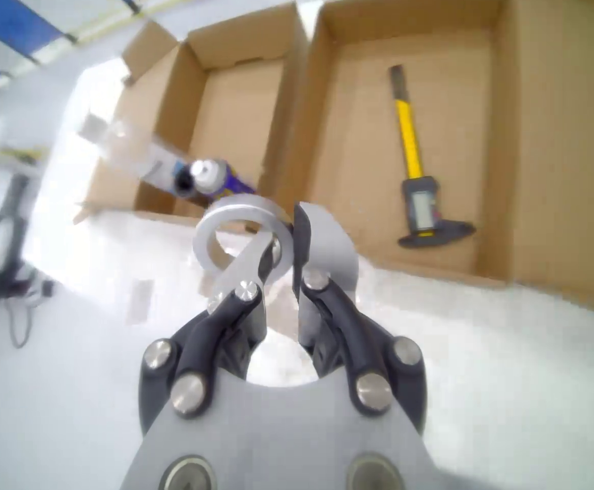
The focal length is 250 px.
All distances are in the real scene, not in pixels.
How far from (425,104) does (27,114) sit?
4885 mm

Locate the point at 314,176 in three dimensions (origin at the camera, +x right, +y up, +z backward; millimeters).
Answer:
(21, 93, -327)

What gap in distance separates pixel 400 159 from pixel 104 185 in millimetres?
514

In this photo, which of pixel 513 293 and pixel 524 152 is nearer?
pixel 524 152

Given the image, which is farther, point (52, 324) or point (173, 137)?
point (52, 324)

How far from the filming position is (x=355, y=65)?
0.325 m

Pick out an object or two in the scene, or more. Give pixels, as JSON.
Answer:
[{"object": "silver metal ring", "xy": [244, 238]}]

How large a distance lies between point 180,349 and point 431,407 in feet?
0.916

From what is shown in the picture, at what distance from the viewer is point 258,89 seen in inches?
14.96

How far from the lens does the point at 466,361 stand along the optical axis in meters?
0.247

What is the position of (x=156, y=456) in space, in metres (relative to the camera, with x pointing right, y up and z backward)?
(-0.029, -0.044, -0.050)

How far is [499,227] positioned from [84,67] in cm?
396.3

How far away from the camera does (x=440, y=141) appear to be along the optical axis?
27.7 cm

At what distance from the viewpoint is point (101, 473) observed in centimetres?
131.9

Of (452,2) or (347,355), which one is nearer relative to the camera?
(347,355)

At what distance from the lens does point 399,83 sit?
29.7 cm

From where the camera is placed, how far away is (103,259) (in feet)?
1.544

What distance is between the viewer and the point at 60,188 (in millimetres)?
581
